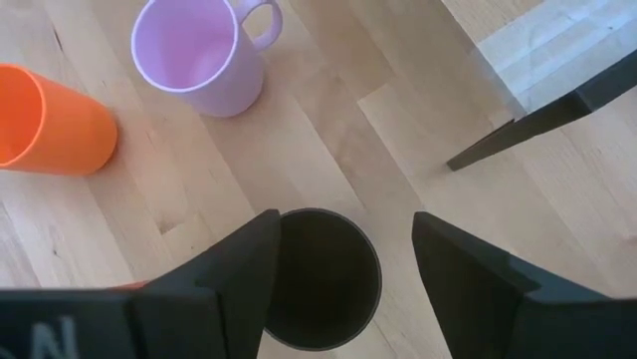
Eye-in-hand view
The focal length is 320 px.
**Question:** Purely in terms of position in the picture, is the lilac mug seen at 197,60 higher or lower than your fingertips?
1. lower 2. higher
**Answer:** 2. higher

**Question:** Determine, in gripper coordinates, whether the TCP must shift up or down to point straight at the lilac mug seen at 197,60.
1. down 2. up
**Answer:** 2. up

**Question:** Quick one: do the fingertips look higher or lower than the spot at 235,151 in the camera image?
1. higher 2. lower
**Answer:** 2. lower

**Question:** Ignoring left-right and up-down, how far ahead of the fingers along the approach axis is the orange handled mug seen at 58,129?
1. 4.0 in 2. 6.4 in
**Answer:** 2. 6.4 in

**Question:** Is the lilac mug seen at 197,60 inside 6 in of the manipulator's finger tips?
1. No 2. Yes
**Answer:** 1. No

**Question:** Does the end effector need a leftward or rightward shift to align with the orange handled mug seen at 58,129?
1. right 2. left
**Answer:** 2. left

